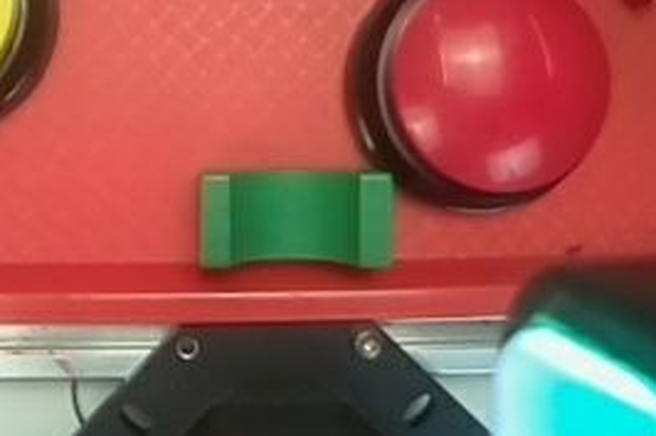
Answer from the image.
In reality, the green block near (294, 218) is 3.1 centimeters wide.
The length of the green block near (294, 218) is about 6.1 centimeters.
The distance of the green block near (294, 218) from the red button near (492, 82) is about 7.8 centimeters.
